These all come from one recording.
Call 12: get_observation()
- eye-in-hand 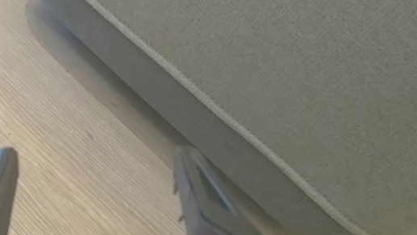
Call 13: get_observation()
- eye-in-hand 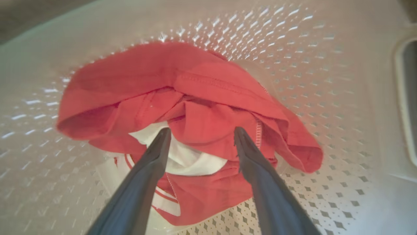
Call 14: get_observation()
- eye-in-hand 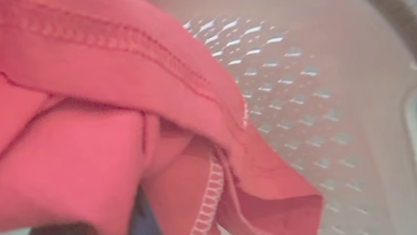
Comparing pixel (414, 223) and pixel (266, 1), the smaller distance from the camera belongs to pixel (266, 1).
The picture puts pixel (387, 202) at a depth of 19.9 centimetres.
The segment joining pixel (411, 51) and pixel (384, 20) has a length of 1.6 centimetres.
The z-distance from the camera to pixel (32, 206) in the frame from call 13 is 10.4 centimetres.
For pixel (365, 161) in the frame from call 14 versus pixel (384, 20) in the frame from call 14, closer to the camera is pixel (384, 20) in the frame from call 14.
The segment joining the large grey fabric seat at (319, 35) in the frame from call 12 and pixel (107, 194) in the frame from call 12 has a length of 25.4 centimetres.
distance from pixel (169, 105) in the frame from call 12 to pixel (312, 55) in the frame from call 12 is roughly 16.3 centimetres
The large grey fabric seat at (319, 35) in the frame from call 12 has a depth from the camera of 34.5 centimetres.
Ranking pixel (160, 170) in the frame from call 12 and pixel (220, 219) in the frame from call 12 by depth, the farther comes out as pixel (160, 170) in the frame from call 12.
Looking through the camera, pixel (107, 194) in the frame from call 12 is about 41.2 centimetres away.
